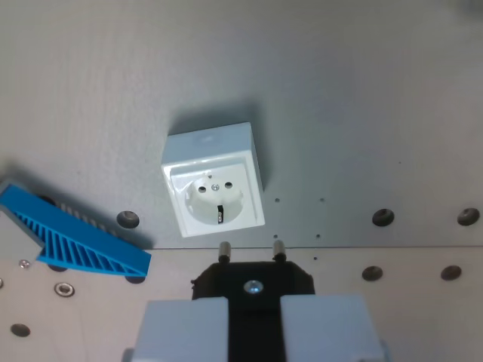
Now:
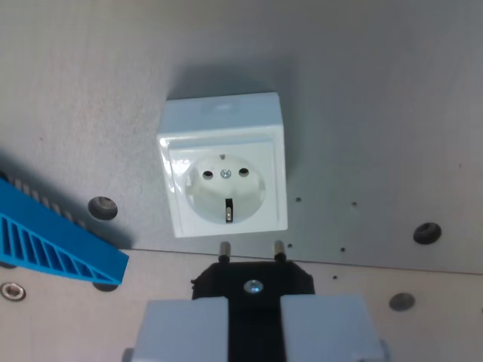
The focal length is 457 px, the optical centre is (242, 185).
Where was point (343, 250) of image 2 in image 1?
[318, 236]
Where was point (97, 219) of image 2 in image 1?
[124, 228]
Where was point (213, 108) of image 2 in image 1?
[202, 140]
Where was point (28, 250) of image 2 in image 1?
[75, 256]
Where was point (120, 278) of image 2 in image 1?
[146, 272]
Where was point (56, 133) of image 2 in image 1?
[88, 166]
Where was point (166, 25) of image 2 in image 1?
[161, 83]
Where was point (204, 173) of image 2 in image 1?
[200, 188]
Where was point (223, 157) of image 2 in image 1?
[210, 176]
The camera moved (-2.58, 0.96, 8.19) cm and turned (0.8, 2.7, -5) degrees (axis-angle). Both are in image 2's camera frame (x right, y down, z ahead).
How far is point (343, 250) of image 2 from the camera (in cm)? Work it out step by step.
Same point in image 1: (318, 236)
Lens distortion: small
With the camera's turn undone = (318, 236) rotated by (-0.8, -2.7, 5) degrees = (291, 248)
Parallax in x = 291 - 343 = -52 px
Pixels from centre = 291 - 242 = 49 px
Depth = (focal length * move right - pixels from centre * move ahead) / parallax = (457 * (-2.58) - 49 * 8.19) / (-52) = (-1179.06 - 401.31) / (-52) = -1580.37 / (-52) = 30.4 cm
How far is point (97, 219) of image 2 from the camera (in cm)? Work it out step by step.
Same point in image 1: (124, 228)
Lens distortion: small
With the camera's turn undone = (124, 228) rotated by (-0.8, -2.7, 5) degrees = (97, 224)
Parallax in y = 224 - 219 = 5 px, too small to triangulate
Depth: about 29.4 cm
